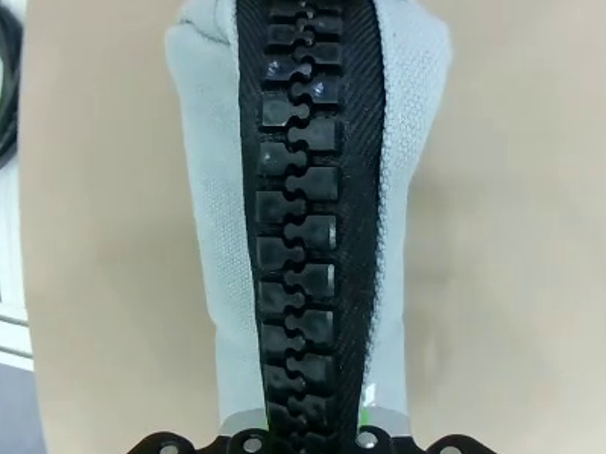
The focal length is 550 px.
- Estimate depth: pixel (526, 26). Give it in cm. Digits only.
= 18.8
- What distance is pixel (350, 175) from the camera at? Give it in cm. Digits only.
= 8.5
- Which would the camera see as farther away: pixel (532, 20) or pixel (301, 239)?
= pixel (532, 20)
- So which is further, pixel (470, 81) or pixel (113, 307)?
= pixel (113, 307)
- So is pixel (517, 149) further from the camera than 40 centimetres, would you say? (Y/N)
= N.
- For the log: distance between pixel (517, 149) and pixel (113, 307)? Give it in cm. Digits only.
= 18.7
